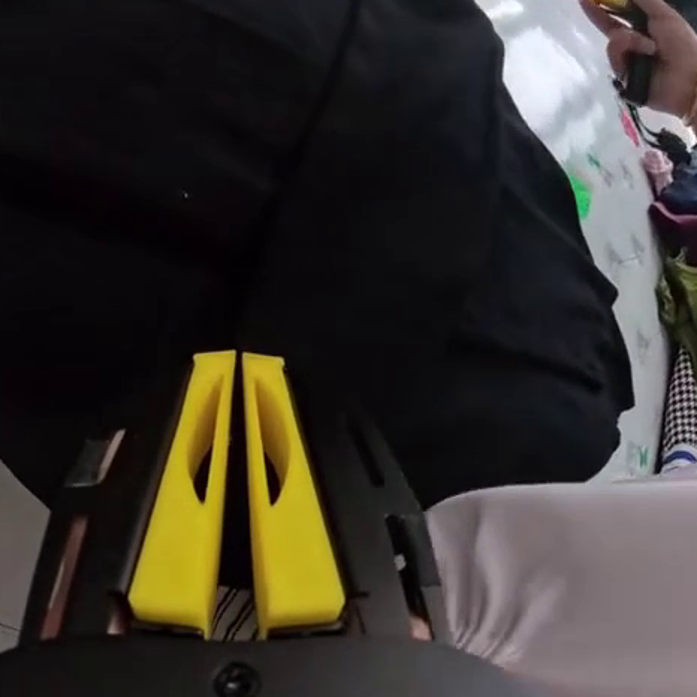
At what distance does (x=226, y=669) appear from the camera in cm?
4.5

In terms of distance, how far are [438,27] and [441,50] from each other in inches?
1.06

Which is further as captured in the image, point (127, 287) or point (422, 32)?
point (422, 32)

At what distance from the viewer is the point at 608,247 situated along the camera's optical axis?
444mm

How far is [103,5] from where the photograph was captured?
0.17 metres

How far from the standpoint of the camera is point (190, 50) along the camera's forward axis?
198mm

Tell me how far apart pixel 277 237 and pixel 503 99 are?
11.84 inches

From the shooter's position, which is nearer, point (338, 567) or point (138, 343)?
point (338, 567)

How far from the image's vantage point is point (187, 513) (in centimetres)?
7.0

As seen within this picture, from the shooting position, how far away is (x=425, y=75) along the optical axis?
300mm

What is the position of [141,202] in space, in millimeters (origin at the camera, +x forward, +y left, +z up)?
(171, 93, 69)

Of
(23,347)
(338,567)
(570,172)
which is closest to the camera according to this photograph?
(338,567)

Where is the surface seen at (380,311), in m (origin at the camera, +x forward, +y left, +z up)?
(0.238, -0.018, 0.021)

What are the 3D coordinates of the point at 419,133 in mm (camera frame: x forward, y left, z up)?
(278, -56, 150)

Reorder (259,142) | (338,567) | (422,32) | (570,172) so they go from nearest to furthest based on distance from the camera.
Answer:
(338,567)
(259,142)
(422,32)
(570,172)

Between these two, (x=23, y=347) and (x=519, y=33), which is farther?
(x=519, y=33)

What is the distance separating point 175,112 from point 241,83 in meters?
0.05

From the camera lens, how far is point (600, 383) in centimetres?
36.9

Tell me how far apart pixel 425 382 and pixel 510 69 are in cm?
38.8

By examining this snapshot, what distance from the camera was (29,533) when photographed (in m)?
0.68

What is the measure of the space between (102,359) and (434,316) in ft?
0.62

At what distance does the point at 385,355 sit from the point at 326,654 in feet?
0.64

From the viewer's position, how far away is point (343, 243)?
229 mm
